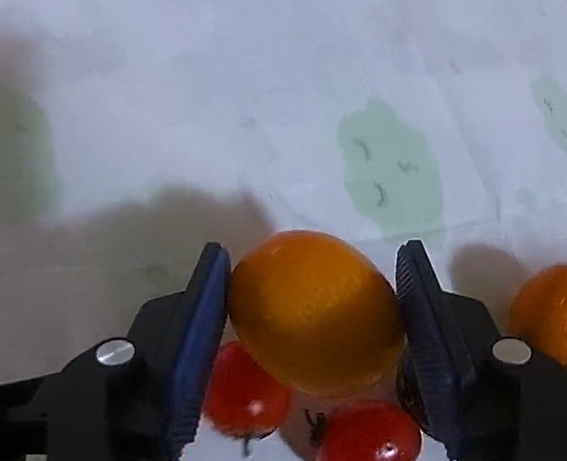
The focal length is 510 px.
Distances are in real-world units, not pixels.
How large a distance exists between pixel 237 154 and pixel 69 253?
0.238 ft

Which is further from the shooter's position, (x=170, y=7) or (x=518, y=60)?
(x=518, y=60)

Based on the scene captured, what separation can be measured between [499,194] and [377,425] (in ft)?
0.409

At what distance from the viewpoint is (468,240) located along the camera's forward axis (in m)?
0.193

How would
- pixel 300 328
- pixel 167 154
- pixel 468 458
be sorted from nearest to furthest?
pixel 468 458 → pixel 300 328 → pixel 167 154

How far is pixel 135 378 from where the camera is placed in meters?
0.080

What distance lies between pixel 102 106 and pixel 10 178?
47 mm

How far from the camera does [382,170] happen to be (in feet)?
0.659

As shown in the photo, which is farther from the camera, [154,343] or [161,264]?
[161,264]

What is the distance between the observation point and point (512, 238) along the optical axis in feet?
0.646

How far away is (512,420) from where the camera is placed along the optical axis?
0.069 m

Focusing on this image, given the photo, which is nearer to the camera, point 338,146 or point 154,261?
point 154,261

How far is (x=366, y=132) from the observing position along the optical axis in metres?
0.208

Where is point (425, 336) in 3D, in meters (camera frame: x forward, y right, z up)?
(0.096, 0.027, -0.022)

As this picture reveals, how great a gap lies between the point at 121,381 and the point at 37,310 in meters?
0.084

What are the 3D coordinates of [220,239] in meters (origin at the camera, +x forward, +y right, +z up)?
(0.171, -0.021, -0.003)

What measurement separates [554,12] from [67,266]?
346 mm

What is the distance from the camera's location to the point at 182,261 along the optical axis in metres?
0.164

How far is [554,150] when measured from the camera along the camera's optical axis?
23.0cm

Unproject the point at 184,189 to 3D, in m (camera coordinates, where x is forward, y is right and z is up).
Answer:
(0.178, -0.035, 0.014)

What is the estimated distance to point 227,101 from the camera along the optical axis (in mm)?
201

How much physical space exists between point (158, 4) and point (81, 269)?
13.7 centimetres

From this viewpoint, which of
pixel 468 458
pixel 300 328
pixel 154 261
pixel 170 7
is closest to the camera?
pixel 468 458
